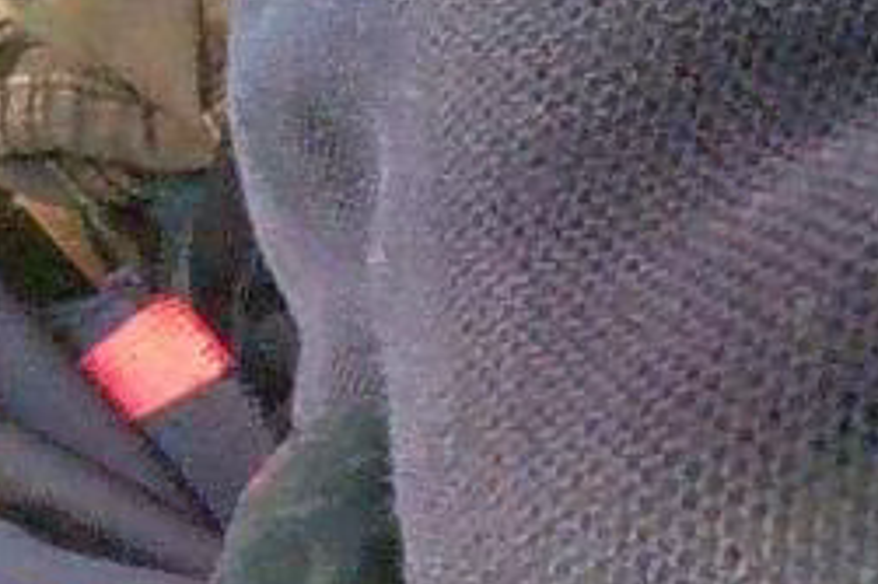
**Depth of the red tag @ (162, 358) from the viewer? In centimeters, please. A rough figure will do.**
Roughly 22 cm.

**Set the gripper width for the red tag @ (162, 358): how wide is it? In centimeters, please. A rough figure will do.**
2 cm, roughly.

